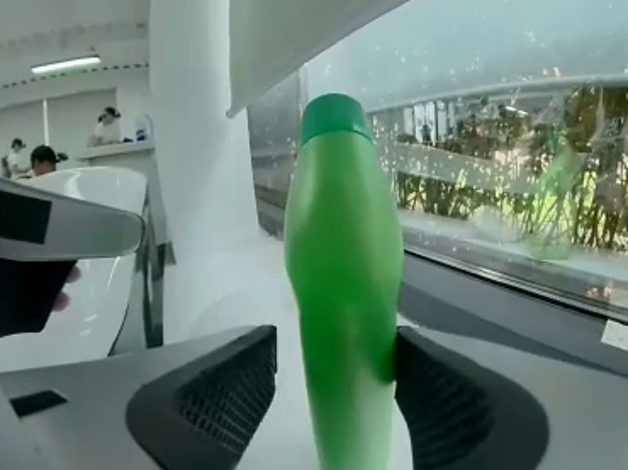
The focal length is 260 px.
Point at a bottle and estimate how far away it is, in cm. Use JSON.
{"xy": [342, 229], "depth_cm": 9.0}
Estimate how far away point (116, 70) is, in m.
4.19
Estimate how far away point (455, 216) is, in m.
0.55
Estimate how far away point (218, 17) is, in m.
0.52
